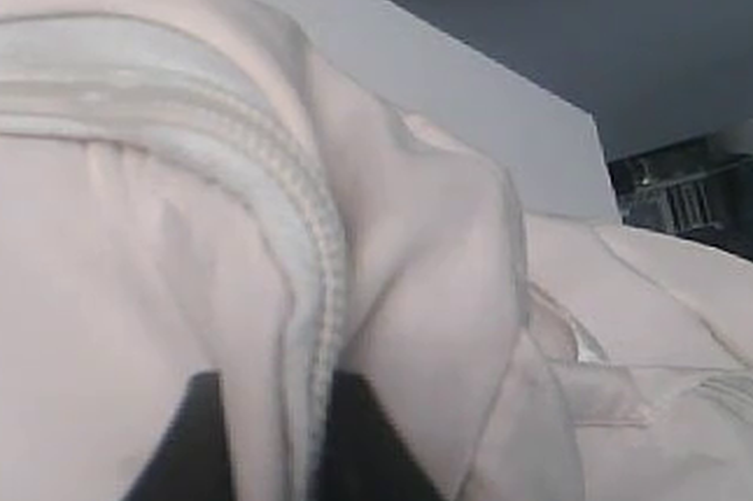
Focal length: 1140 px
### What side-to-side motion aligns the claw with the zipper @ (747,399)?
Right: 166 millimetres

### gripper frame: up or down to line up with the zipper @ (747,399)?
Down

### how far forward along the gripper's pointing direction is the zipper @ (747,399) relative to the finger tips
242 millimetres

